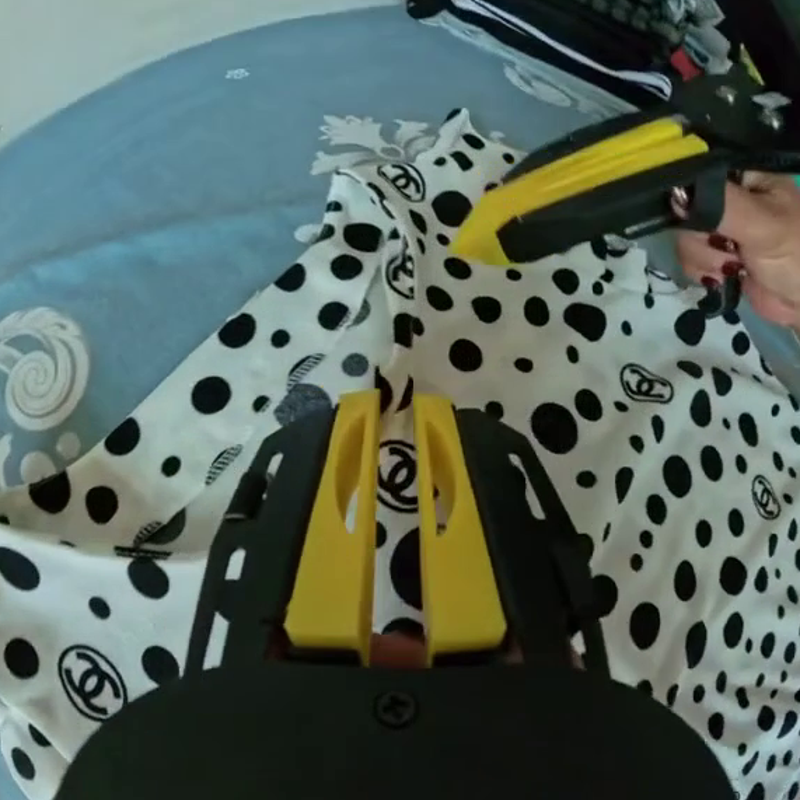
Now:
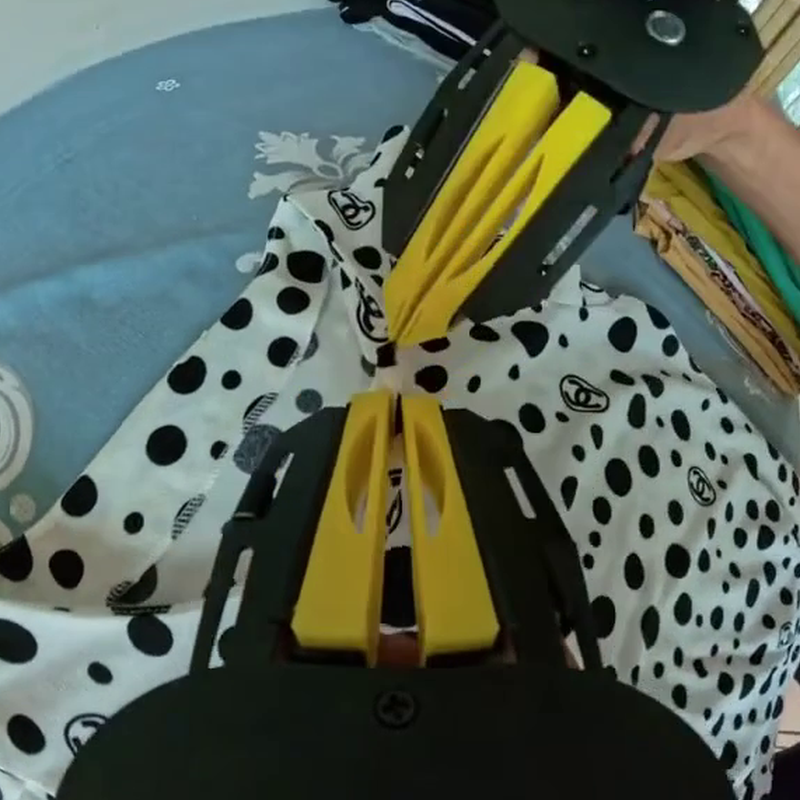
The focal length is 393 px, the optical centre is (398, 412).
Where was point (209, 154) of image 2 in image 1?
[275, 135]
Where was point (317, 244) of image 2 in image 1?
[374, 217]
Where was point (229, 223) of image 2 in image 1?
[290, 197]
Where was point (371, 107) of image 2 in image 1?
[435, 93]
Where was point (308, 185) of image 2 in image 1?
[370, 164]
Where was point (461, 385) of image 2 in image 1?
[510, 365]
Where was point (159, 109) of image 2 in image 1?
[229, 95]
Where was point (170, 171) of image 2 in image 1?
[237, 150]
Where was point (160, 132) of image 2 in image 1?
[229, 115]
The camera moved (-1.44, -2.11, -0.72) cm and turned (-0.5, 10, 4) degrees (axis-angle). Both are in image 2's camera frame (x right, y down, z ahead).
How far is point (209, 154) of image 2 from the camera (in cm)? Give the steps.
Same point in image 1: (275, 135)
Lens distortion: too large to triangulate
Depth by eye ≈ 28.5 cm
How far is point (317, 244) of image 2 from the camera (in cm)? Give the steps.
Same point in image 1: (374, 217)
Lens distortion: too large to triangulate
Depth by eye ≈ 27.7 cm
